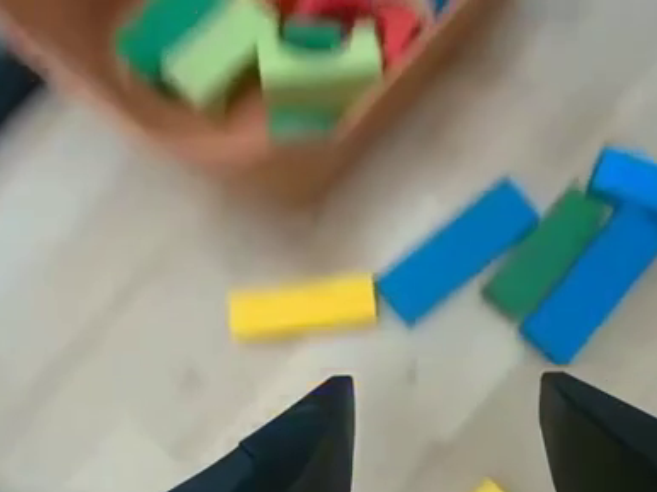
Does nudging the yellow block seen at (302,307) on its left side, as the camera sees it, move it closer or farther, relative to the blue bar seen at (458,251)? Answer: closer
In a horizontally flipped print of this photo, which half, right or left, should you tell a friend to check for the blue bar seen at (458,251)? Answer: left
